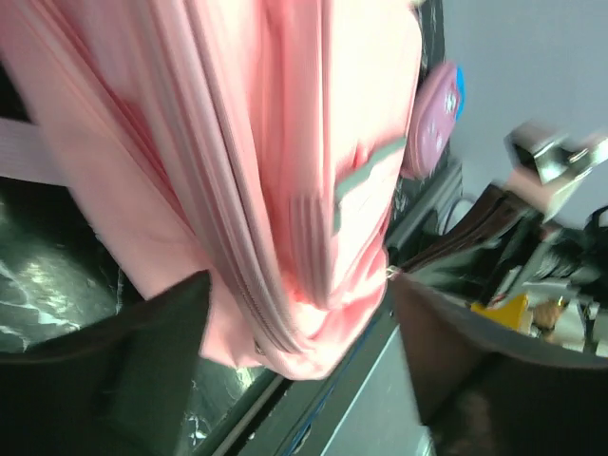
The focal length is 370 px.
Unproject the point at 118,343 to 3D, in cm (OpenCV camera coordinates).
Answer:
(-3.8, 2.3, 7.5)

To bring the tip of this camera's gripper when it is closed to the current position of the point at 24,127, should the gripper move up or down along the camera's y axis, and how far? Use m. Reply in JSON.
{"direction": "up", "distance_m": 0.068}

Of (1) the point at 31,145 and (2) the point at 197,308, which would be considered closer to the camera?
(2) the point at 197,308

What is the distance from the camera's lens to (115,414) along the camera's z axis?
7.3 centimetres

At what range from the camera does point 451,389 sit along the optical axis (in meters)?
0.089

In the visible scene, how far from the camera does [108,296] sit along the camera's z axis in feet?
0.698

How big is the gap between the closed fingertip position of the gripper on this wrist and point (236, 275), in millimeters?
26

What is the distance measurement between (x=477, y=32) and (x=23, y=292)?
78.1 centimetres

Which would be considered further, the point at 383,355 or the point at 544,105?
the point at 544,105

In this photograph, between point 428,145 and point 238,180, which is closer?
point 238,180

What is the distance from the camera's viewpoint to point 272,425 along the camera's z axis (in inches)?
13.63

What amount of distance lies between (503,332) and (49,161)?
204 mm

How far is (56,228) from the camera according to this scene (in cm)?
18.8

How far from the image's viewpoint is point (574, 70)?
0.632 metres

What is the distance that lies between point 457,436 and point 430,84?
55.5 cm

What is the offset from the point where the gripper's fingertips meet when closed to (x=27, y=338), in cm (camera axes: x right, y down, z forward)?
(-13.6, 3.4, 3.2)

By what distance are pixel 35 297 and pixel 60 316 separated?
0.016 metres

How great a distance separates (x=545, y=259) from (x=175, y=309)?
1.078 feet

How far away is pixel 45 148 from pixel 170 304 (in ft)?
0.425

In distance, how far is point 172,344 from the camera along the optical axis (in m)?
0.104

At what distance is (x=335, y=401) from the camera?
1.436 ft

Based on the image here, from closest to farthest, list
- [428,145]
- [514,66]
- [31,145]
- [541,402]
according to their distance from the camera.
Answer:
[541,402], [31,145], [428,145], [514,66]

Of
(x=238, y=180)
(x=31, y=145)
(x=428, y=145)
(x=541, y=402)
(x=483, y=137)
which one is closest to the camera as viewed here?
(x=541, y=402)

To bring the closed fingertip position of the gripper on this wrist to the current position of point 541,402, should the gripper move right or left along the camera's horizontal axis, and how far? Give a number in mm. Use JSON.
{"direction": "right", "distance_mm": 38}

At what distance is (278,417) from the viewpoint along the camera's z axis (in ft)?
1.160

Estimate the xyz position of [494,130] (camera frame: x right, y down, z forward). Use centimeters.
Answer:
(38.6, -20.6, 75.0)

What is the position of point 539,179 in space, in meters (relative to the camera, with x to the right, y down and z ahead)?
(0.192, -0.043, 0.302)
